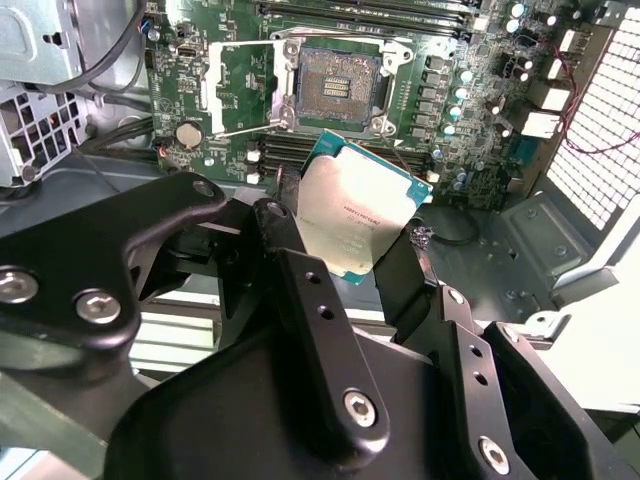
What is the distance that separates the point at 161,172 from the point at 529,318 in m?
0.306

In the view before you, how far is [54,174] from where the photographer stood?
0.328 meters

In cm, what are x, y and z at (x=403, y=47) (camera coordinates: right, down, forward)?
(6.0, -13.6, 28.0)

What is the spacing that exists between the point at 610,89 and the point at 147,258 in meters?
0.282

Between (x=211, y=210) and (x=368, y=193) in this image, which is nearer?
(x=211, y=210)

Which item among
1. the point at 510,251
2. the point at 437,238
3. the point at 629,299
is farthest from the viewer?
the point at 437,238

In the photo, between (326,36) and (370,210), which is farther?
(326,36)

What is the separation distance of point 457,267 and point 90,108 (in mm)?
324

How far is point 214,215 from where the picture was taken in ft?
0.339

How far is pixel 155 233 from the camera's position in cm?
8.4

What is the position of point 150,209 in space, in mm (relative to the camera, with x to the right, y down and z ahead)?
(-38, -6, 88)

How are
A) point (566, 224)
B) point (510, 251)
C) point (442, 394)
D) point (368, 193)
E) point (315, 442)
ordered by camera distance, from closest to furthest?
point (315, 442) → point (442, 394) → point (368, 193) → point (566, 224) → point (510, 251)

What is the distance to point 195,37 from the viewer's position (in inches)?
11.06

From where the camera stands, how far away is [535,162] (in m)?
0.308

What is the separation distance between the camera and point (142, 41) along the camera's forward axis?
27.0 cm

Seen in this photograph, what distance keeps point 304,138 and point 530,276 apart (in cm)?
19.4

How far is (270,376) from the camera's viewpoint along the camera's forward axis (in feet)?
0.229

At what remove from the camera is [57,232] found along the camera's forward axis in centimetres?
7.2

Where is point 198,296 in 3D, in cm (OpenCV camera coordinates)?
(-6.8, 3.3, 22.4)

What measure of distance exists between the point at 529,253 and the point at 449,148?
0.108m

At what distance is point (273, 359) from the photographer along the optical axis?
73 millimetres

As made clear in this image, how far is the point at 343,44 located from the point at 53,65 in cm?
18.1

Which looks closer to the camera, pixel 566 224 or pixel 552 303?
pixel 552 303
